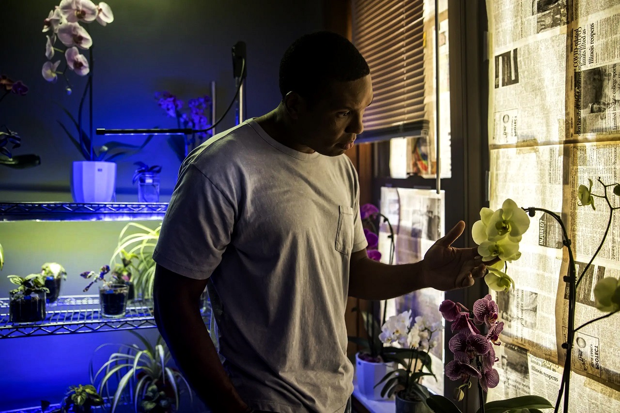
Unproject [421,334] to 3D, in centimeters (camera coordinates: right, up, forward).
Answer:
(37, -43, 157)

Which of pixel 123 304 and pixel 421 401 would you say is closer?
pixel 421 401

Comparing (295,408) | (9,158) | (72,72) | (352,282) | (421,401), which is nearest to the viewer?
(295,408)

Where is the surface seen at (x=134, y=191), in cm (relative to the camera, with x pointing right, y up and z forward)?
(-84, 7, 226)

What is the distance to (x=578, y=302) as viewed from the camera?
3.59 ft

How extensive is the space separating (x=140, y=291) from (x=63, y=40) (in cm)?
107

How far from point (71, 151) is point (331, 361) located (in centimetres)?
171

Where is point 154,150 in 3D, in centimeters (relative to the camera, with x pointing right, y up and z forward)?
(-76, 27, 230)

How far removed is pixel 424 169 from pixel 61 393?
75.0 inches

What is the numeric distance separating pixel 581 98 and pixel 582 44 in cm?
12

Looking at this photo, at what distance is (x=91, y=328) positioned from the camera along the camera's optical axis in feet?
5.84

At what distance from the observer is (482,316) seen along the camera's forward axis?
950 millimetres

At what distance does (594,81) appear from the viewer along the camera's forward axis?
106 cm

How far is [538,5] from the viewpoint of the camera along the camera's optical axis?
3.98 feet

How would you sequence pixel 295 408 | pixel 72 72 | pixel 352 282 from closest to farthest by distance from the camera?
pixel 295 408, pixel 352 282, pixel 72 72

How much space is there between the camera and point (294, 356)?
0.97 meters

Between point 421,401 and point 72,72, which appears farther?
point 72,72

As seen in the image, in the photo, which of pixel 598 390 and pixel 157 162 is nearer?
pixel 598 390

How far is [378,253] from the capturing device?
5.80 feet

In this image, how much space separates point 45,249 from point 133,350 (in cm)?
62

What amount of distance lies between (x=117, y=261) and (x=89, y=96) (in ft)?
2.55

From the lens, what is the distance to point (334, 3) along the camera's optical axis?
7.68ft

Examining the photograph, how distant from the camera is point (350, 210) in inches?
44.3
